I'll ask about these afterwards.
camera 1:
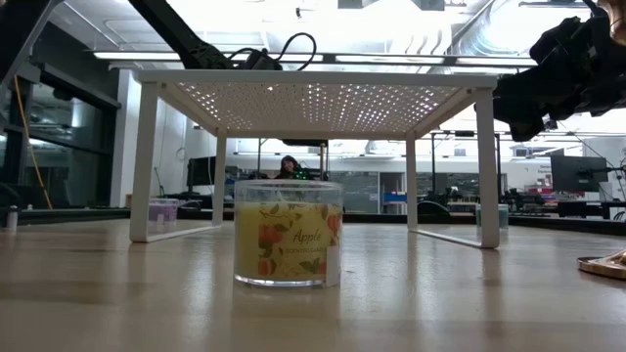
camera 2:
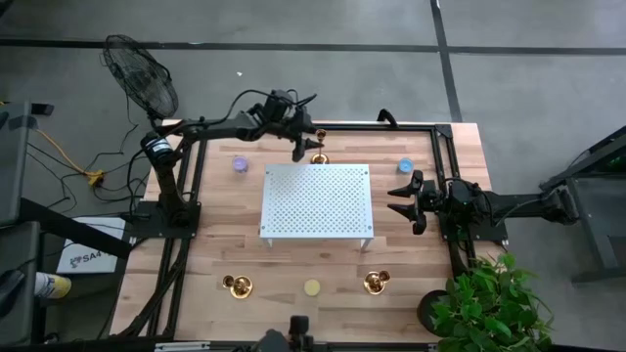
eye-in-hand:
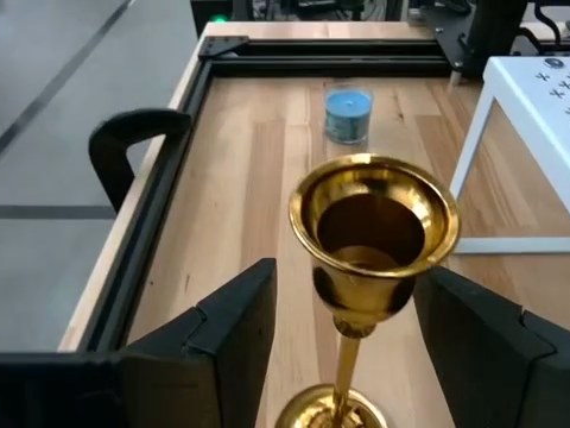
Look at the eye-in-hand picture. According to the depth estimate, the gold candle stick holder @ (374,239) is 93mm from the camera.
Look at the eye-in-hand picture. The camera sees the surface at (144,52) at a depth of 2587mm.
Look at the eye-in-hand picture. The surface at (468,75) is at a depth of 468mm.
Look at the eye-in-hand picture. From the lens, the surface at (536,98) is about 167mm away.
